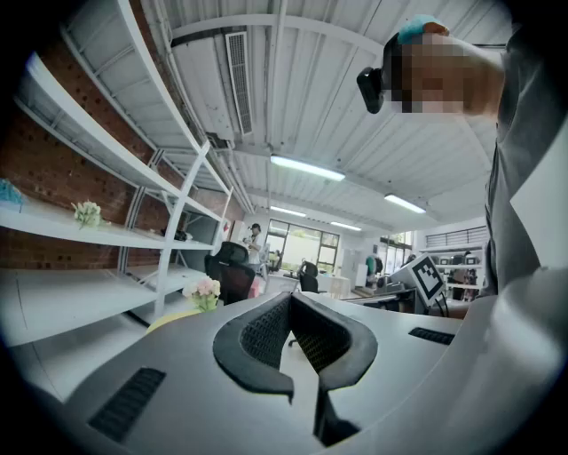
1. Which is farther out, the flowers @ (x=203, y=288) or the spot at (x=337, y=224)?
The spot at (x=337, y=224).
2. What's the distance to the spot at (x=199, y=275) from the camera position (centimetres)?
About 160.3cm.
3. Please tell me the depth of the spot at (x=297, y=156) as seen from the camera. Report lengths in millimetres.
About 2293mm.
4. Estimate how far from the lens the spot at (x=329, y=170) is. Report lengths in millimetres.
About 1911mm.
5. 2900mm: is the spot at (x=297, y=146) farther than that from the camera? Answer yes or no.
No.
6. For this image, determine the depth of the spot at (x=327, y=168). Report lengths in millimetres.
About 1914mm.
